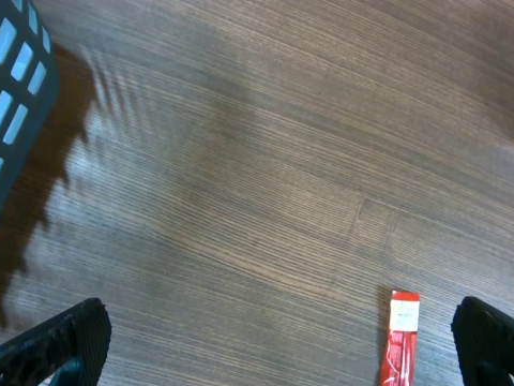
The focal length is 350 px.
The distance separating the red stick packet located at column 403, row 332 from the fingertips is 252 millimeters.
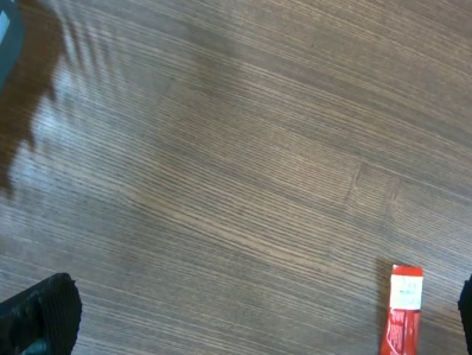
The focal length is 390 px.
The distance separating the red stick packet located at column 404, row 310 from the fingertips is 252 millimeters.
